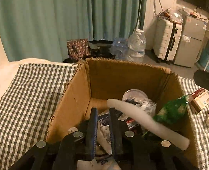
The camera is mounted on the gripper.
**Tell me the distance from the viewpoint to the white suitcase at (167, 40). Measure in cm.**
136.9 cm.

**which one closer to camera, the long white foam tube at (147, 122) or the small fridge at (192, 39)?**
The long white foam tube.

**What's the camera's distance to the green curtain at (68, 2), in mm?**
1075 mm.

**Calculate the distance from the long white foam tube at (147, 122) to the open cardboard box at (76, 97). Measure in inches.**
5.8 in.

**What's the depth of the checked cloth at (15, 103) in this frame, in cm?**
33.0 cm.

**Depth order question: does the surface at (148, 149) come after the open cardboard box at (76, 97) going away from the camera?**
No.

